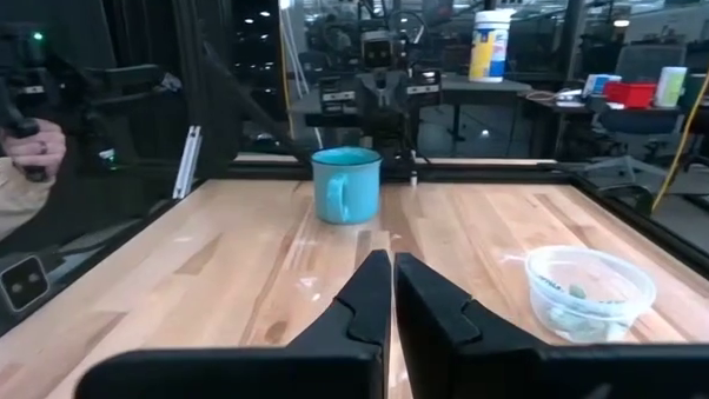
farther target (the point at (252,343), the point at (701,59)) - The point at (701,59)
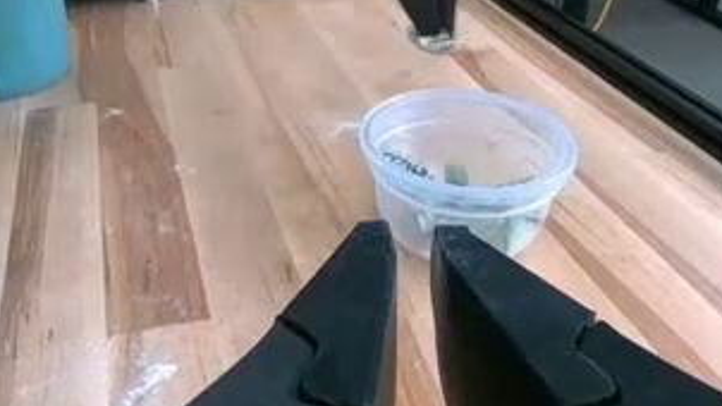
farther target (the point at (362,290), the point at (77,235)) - The point at (77,235)
